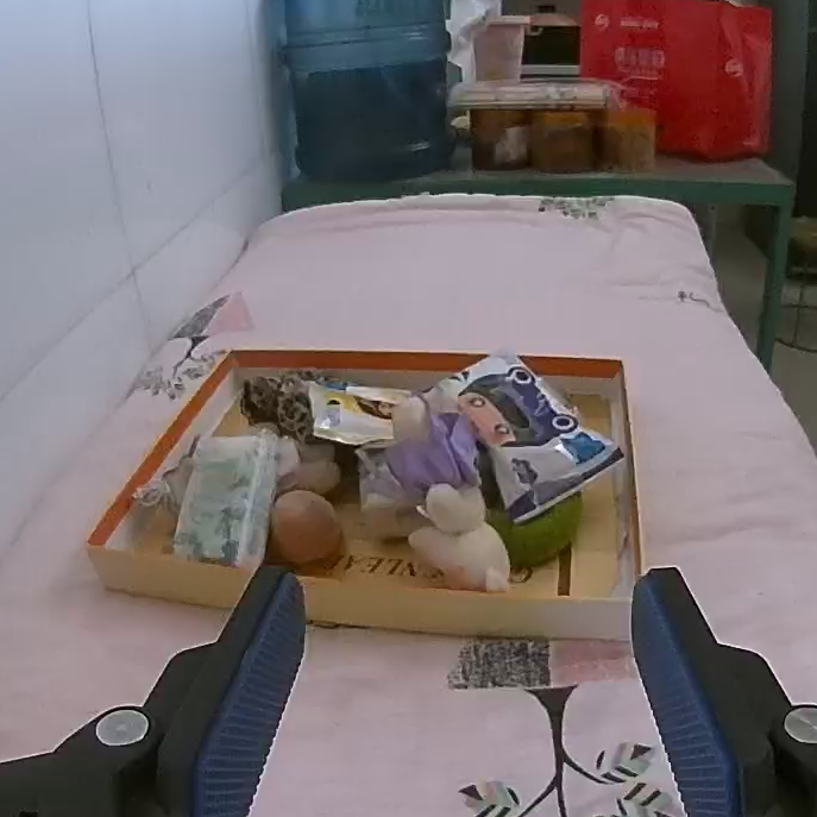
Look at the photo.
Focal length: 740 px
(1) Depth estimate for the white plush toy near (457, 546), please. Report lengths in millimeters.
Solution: About 343 mm.
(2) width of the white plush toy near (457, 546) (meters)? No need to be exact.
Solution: About 0.04 m.
